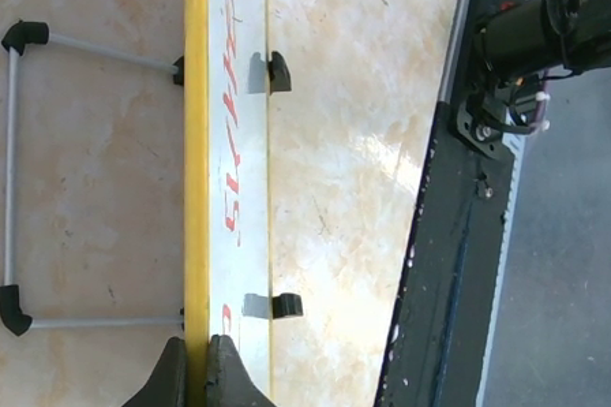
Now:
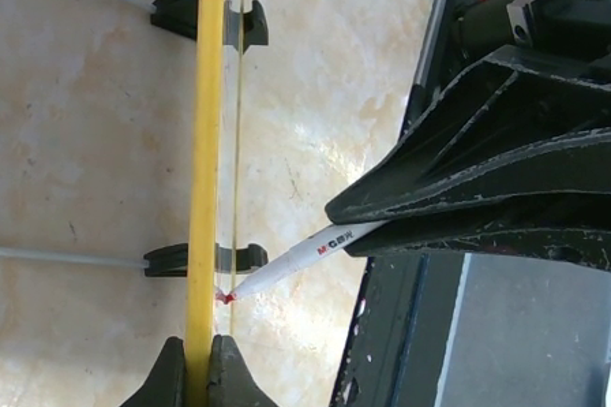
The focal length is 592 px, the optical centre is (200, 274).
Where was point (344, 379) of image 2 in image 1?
[381, 405]
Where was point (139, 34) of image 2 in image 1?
[163, 95]
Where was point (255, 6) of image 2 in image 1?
[275, 55]
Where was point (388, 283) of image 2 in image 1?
[421, 305]
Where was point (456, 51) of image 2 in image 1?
[480, 63]
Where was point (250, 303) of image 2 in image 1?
[284, 342]
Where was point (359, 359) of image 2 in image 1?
[395, 384]
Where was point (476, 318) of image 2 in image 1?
[513, 330]
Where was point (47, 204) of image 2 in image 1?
[85, 271]
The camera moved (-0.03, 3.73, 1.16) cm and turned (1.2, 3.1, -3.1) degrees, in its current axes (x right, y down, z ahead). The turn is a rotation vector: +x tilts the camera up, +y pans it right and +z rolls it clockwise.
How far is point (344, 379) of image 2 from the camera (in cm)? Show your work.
Match in image 1: (381, 405)
Lens distortion: small
With the camera's turn undone = (381, 405) rotated by (-1.2, -3.1, 3.1) degrees = (340, 425)
Shift in y = 425 - 379 = 46 px
Pixels from centre = 425 - 274 = 151 px
Depth = (focal length · move down - pixels from centre · move ahead) / shift = (592 · 3.73 - 151 · 1.16) / 46 = (2208.16 - 175.16) / 46 = 2033 / 46 = 44.2 cm
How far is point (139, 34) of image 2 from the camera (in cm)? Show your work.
Match in image 1: (163, 95)
Lens distortion: small
With the camera's turn undone = (163, 95) rotated by (-1.2, -3.1, 3.1) degrees = (140, 105)
Shift in y = 105 - 34 = 71 px
Pixels from centre = 105 - 274 = -169 px
Depth = (focal length · move down - pixels from centre · move ahead) / shift = (592 · 3.73 - (-169) · 1.16) / 71 = (2208.16 - (-196.04)) / 71 = 2404.2 / 71 = 33.9 cm
